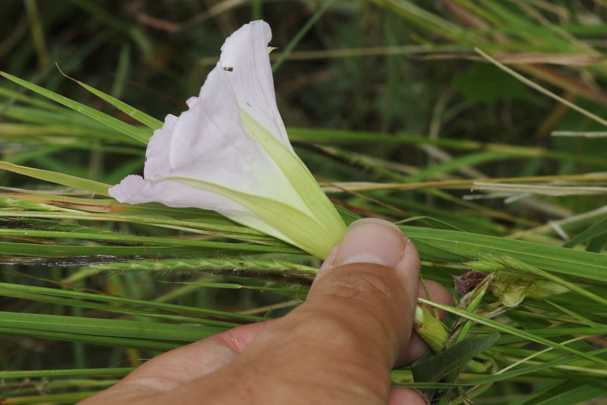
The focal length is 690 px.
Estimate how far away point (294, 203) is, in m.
0.17
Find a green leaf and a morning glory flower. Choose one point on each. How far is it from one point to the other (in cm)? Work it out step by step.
Green leaf: pixel (124, 107), depth: about 17.3 cm
Morning glory flower: pixel (236, 155), depth: about 15.9 cm
Difference across the image: about 3.2 cm
Depth difference = 17.3 - 15.9 = 1.4 cm
Distance = sqrt(difference across the image^2 + depth difference^2) = sqrt(3.2^2 + 1.4^2) = 3.5 cm
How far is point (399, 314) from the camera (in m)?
0.16
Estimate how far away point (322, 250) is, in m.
0.17
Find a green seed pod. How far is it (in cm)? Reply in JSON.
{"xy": [522, 288], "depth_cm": 17.0}
